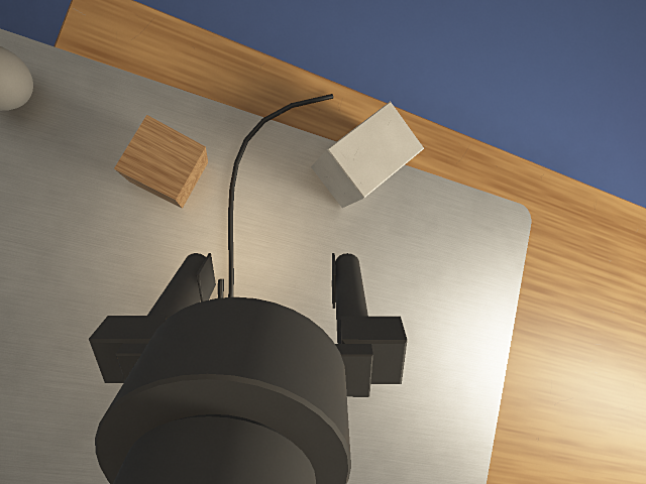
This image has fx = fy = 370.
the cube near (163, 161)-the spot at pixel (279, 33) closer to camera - The cube near (163, 161)
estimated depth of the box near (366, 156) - 26.7 centimeters
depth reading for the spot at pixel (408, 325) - 32.5 centimeters
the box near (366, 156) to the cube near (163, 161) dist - 13.8 centimeters
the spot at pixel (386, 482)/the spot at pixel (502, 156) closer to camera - The spot at pixel (386, 482)
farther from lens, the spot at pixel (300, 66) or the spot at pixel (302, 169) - The spot at pixel (300, 66)
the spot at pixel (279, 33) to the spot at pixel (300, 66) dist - 10.1 centimeters
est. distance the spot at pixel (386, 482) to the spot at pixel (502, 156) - 31.2 centimeters
